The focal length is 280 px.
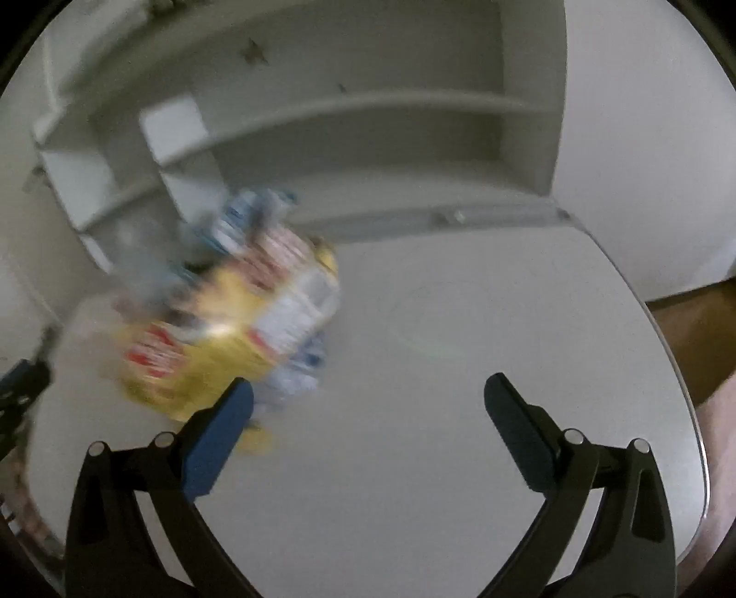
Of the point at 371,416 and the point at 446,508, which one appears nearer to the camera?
the point at 446,508

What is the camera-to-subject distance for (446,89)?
1.047ft

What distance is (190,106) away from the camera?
0.286 meters

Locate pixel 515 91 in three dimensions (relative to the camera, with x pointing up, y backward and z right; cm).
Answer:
(30.0, -27.5, 20.4)

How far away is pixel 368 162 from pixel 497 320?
1.106 ft

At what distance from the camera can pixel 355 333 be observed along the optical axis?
0.644ft

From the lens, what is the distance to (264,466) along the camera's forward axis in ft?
0.451

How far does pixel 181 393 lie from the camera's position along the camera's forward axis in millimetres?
126

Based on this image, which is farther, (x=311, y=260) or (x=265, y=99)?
(x=265, y=99)

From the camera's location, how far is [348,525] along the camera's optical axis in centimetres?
11.2

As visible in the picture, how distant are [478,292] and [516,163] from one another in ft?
0.919

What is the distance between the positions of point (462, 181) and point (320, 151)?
8.65 inches

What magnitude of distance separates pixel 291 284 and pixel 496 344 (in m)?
0.135

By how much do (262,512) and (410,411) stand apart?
0.106m

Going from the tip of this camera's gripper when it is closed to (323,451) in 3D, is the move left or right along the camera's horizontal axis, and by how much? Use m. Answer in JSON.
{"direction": "left", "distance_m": 0.028}

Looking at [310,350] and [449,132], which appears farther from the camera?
[449,132]

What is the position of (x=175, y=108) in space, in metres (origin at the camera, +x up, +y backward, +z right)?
(0.275, -0.253, -0.275)

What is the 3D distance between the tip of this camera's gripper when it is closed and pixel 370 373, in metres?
0.045

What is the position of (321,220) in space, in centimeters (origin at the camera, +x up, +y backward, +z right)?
(9.4, -30.4, -5.5)

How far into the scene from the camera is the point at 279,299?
0.151 meters

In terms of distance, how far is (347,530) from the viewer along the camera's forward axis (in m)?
0.110

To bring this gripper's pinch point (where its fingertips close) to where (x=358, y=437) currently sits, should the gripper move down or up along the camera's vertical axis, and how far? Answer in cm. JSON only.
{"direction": "down", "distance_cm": 3.8}

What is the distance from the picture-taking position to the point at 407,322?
0.197 meters

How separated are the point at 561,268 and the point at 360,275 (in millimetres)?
182

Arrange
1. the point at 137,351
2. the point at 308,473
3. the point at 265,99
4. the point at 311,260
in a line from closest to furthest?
the point at 137,351 → the point at 308,473 → the point at 311,260 → the point at 265,99

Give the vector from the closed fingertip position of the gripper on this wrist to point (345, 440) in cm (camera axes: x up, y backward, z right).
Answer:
(-4.0, -1.7, -1.6)

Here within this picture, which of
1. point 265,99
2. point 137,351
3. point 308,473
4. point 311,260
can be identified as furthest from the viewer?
point 265,99
